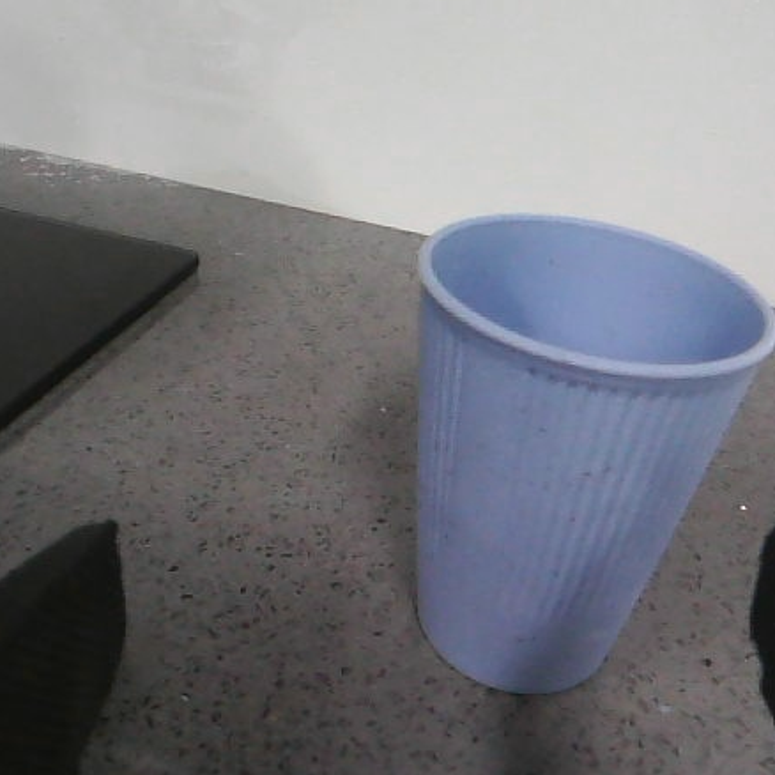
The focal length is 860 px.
**Need to know how long the pale blue cup is before moving on. Use m. Digits only.**
0.114

**What's the actual width across the pale blue cup, in m? Digits only.**
0.065

